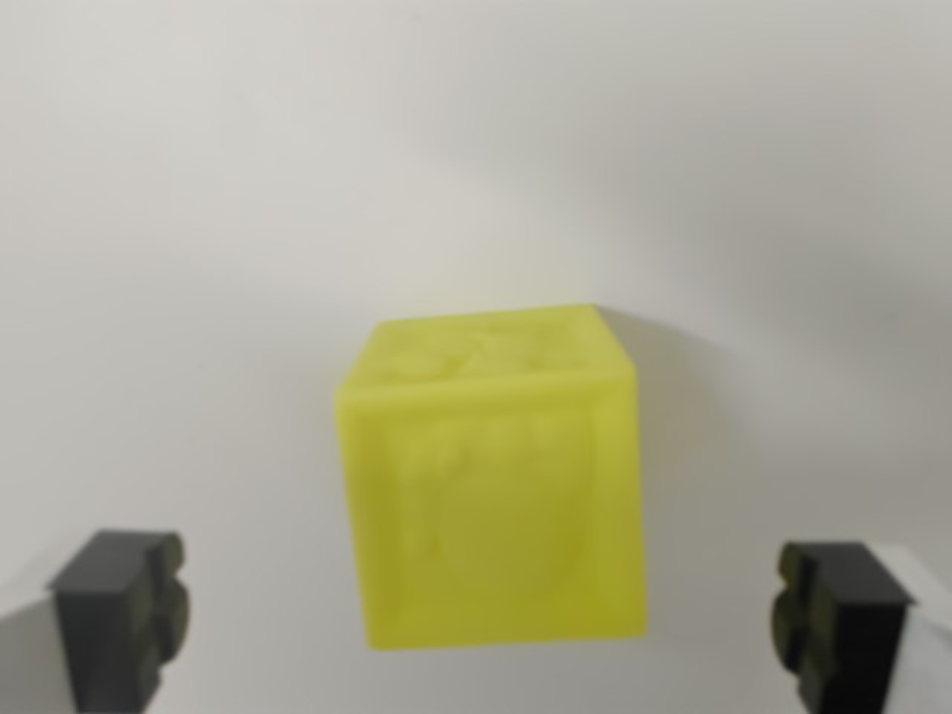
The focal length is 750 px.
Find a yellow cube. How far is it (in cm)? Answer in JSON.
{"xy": [487, 427], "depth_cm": 13.8}
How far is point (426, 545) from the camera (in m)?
0.143
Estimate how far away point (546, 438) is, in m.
0.138
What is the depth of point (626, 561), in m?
0.142
